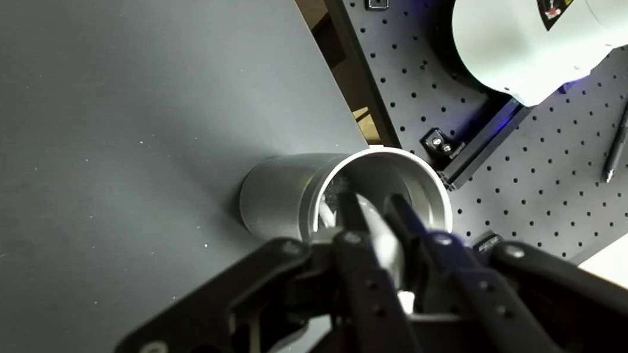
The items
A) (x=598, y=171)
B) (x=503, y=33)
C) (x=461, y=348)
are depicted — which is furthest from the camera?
(x=598, y=171)

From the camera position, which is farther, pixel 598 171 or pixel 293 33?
pixel 598 171

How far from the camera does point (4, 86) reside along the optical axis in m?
0.379

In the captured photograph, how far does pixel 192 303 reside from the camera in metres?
0.096

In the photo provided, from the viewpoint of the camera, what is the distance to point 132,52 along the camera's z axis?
0.413 meters

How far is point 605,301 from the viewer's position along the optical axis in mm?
103

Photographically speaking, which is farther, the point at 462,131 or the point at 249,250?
the point at 462,131

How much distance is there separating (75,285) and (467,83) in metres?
0.482

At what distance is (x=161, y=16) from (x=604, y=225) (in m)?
0.615

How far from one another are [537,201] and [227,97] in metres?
0.410

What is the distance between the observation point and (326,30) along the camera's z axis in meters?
0.539

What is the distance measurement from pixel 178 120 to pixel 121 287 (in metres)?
0.173

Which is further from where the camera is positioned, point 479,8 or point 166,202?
point 479,8

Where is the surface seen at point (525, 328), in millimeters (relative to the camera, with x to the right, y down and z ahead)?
(41, 29, 85)

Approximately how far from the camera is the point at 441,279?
0.110 meters

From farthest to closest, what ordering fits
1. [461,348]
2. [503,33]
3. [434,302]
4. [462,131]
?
[462,131], [503,33], [434,302], [461,348]

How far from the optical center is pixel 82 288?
15.76 inches

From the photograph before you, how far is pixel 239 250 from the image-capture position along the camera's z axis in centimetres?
44.7

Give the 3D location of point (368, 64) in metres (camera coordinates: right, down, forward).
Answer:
(0.061, -0.126, 0.490)

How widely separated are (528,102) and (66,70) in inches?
19.52

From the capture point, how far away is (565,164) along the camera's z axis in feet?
1.906

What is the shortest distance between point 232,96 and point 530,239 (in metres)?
0.412

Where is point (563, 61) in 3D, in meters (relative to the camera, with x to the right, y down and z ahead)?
(0.240, -0.111, 0.427)
